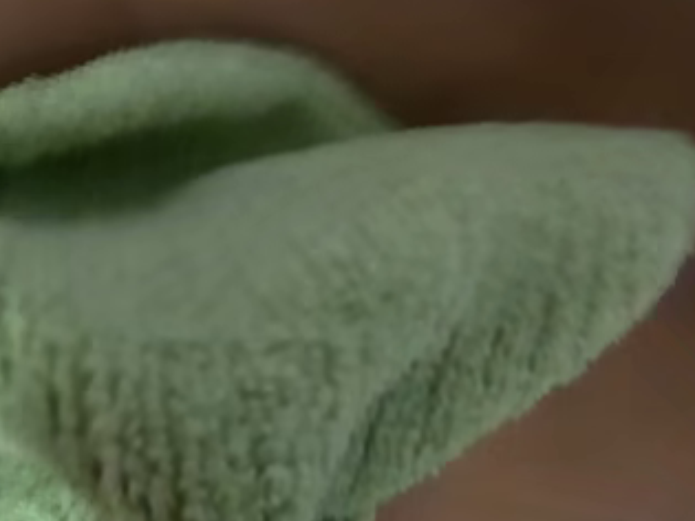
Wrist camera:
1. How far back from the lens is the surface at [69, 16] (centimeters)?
around 15.6 centimeters
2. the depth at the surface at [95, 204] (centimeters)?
around 15.1 centimeters
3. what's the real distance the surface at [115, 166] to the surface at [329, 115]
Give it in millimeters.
around 49 millimeters
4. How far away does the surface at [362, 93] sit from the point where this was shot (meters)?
around 0.173 meters
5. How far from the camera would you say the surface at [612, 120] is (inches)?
around 7.5 inches
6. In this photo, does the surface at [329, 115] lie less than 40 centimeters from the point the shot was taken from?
yes
